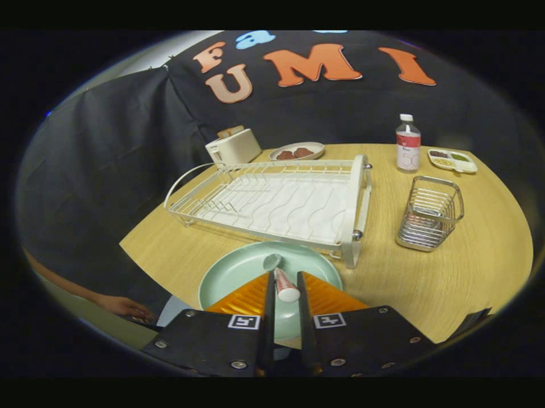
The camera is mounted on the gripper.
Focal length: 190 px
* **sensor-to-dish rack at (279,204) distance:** 40.3 centimeters
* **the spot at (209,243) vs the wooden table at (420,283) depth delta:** 20.3 centimeters
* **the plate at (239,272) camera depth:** 26.4 centimeters
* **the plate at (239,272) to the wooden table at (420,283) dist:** 26.3 centimeters
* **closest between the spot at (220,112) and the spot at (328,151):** the spot at (328,151)
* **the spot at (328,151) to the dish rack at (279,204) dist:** 33.9 centimeters
